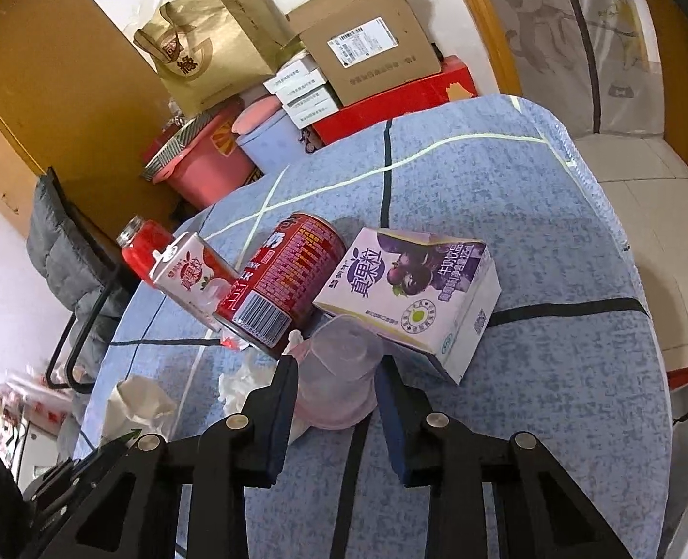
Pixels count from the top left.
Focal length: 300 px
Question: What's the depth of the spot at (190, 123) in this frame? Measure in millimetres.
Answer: I'd say 621 mm.

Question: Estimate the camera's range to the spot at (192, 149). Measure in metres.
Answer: Roughly 0.65 m from the viewpoint.

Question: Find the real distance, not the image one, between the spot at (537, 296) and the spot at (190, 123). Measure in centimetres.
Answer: About 81 cm, straight-line.

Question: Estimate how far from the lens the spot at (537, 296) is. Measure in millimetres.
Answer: The depth is 119 mm.

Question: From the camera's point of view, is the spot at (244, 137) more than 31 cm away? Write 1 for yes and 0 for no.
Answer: 1

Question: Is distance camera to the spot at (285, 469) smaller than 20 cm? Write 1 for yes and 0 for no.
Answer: 1

